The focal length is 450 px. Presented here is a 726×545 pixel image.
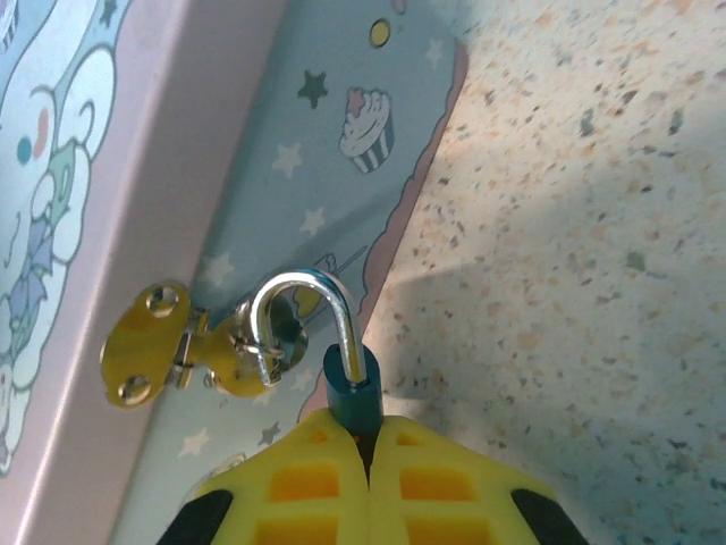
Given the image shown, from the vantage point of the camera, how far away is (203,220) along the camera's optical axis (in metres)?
0.072

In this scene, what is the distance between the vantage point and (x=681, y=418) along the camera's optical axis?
81mm

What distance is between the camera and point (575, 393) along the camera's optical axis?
9.2 centimetres

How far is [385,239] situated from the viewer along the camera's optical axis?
0.114 m

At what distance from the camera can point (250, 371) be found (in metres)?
0.089

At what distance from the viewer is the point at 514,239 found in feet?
0.337

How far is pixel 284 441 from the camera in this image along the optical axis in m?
0.080

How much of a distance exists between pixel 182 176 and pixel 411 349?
72mm

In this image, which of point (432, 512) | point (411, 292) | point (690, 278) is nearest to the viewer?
point (432, 512)

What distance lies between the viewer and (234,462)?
98 millimetres

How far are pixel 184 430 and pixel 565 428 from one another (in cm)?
7.7

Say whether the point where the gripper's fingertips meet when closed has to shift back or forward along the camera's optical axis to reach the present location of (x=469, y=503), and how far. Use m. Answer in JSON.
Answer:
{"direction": "back", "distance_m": 0.033}

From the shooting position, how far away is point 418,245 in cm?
11.8

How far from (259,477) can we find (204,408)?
24mm

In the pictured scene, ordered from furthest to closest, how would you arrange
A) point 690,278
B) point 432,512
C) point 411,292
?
point 411,292 → point 690,278 → point 432,512

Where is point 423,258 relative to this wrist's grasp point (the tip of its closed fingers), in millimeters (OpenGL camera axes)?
(14, 40, -24)

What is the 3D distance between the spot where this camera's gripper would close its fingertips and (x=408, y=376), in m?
0.026

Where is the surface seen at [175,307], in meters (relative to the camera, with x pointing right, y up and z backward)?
(-0.031, -0.005, -0.073)

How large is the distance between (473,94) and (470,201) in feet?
0.092

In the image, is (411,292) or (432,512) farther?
(411,292)

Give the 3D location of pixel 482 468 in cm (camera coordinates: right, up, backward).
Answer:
(1.8, -3.0, -6.9)

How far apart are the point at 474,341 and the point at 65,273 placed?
0.083m

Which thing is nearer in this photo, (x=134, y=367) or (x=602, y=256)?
(x=134, y=367)

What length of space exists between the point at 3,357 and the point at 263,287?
0.160ft

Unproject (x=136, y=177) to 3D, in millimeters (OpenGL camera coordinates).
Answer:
(-32, 14, -62)

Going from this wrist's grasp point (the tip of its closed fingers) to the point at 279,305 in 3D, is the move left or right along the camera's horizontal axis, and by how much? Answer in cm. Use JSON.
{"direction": "left", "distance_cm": 1.9}

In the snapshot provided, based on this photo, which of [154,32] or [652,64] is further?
[652,64]
